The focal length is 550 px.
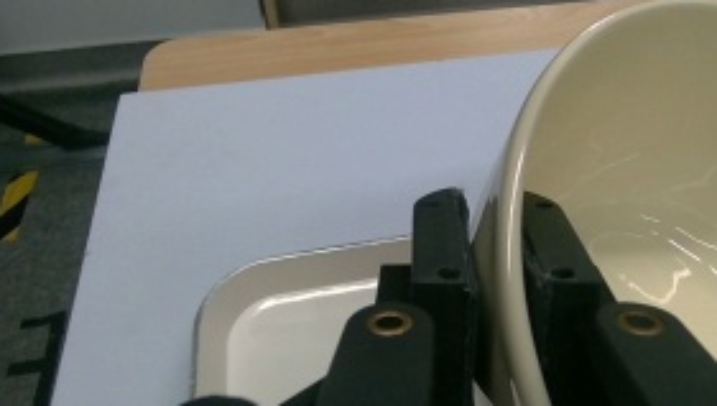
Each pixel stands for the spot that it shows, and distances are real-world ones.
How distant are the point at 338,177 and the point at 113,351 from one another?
13.0 cm

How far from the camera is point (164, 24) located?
1348 mm

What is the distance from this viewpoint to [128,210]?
288mm

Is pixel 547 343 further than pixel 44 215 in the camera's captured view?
No

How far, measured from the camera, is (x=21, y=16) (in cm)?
129.3

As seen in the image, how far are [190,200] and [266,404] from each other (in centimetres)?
12.0

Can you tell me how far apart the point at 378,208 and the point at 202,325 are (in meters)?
0.102

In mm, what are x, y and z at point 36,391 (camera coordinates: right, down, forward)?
(-483, 287, 897)

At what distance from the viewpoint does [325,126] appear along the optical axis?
32.6cm

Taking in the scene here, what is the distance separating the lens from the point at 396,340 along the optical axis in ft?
0.217

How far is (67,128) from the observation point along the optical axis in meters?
1.217

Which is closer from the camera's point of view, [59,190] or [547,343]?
[547,343]

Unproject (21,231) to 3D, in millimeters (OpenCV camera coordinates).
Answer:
(-627, 53, 1114)

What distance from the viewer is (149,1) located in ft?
4.287

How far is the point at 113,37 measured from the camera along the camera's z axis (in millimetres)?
1357

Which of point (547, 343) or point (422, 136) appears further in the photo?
point (422, 136)

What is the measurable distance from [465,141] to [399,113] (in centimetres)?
4.5
